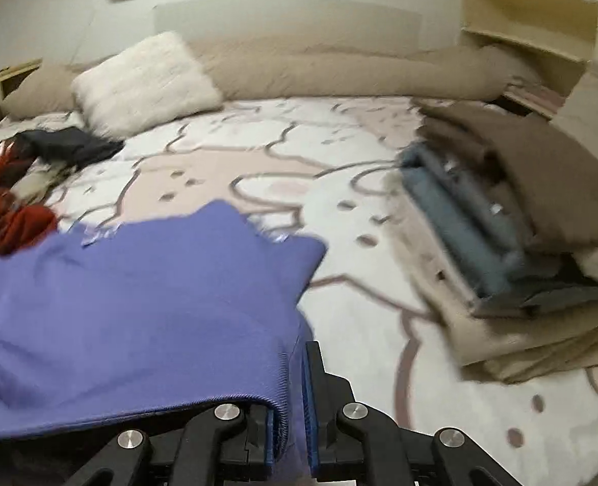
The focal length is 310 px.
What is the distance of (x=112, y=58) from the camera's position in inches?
28.86

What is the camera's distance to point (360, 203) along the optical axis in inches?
17.56

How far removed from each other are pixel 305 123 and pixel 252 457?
772 millimetres

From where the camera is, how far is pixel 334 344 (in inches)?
9.98

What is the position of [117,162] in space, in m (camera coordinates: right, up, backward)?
(-0.397, 0.185, -0.597)

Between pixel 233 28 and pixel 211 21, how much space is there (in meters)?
0.097

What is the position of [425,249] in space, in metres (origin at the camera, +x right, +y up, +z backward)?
(0.127, -0.005, -0.298)

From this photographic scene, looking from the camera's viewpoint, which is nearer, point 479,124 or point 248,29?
point 479,124

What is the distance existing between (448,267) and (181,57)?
93.8 cm

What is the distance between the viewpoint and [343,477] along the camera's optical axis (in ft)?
0.198

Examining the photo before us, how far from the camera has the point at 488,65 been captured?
1.037 metres

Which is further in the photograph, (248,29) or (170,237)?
(248,29)

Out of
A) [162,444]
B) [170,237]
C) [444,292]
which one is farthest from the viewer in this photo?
[170,237]

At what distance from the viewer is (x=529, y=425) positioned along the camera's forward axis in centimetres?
16.9

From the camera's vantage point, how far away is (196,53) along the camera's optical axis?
95.6 cm

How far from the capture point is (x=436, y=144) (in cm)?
31.8

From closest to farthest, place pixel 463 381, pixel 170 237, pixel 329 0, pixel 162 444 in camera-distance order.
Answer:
pixel 162 444 < pixel 463 381 < pixel 170 237 < pixel 329 0

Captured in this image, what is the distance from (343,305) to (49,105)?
112.5 centimetres

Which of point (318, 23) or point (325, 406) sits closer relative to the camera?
point (325, 406)

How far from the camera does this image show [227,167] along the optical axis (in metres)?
0.544

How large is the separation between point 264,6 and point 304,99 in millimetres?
531

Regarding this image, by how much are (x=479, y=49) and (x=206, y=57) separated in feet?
4.188

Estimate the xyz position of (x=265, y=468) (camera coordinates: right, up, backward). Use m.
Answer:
(-0.008, -0.052, -0.059)
